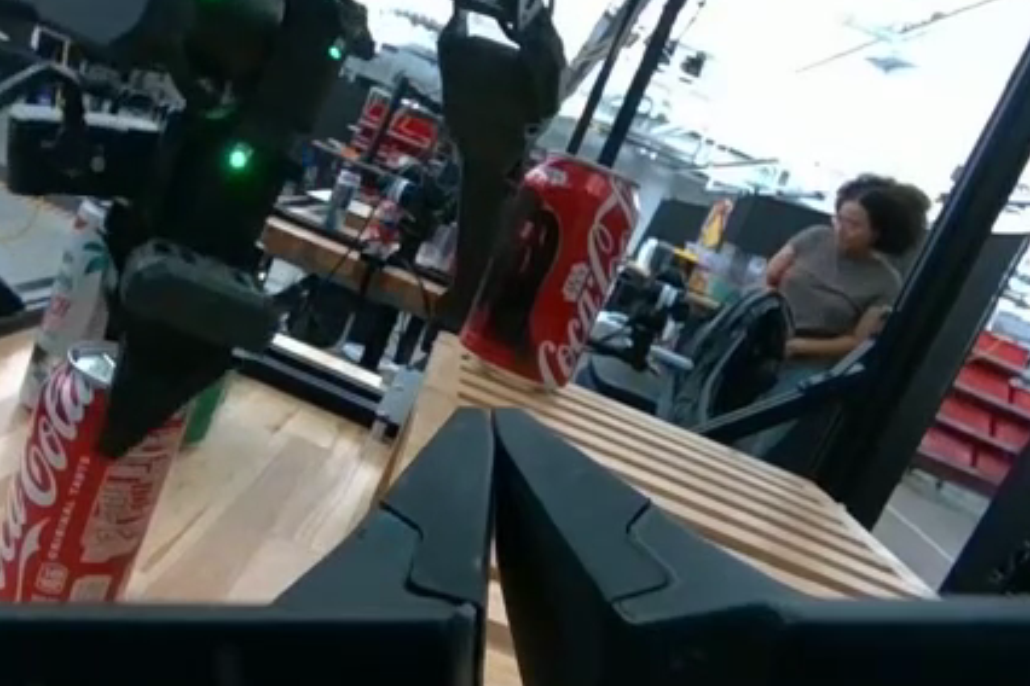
How far is the red can at (x=571, y=218) from where the picture was taken?
A. 141.7 centimeters B. 250.6 centimeters C. 45.3 centimeters D. 80.2 centimeters
C
Set the gripper width for the red can at (x=571, y=218): how wide is it?
A. 7.1 centimeters B. 4.9 centimeters
A
How long would the red can at (x=571, y=218) be if I held it up to a ruler?
A. 25.1 centimeters B. 48.4 centimeters C. 13.0 centimeters D. 93.3 centimeters
C
